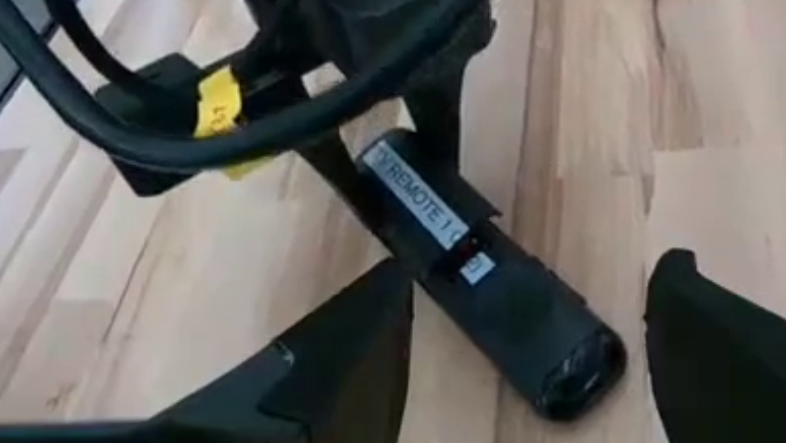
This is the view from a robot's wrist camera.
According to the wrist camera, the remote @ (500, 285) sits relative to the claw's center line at 0.077 meters down.
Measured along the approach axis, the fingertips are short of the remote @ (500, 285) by 0.131 meters.
